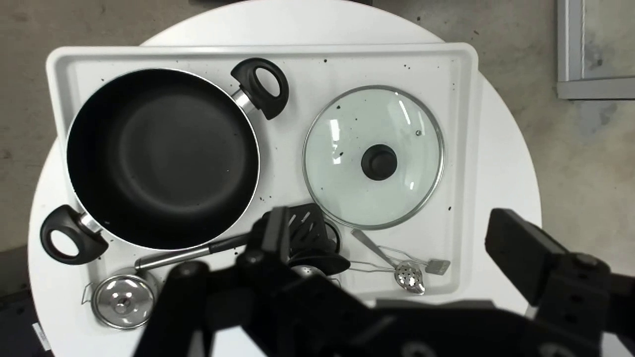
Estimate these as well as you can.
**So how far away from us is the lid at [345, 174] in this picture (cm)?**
63.9 cm

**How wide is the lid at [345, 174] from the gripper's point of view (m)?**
0.250 m

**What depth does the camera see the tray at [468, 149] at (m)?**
0.648 m

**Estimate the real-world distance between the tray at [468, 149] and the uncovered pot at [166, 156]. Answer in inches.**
20.3 in

